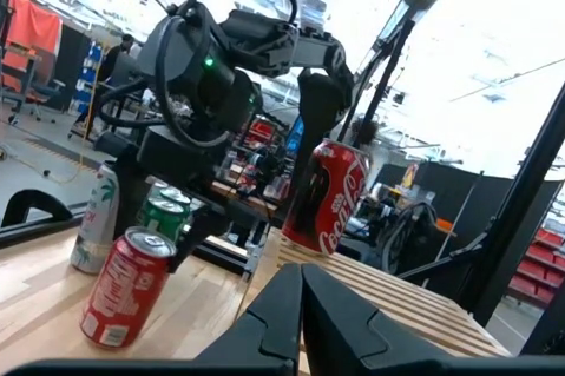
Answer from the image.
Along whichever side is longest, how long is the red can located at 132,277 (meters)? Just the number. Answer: 0.131
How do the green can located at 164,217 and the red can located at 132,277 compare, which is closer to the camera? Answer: red can
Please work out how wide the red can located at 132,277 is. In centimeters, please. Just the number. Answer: 6.3
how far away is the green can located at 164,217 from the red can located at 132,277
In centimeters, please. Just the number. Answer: 17.5
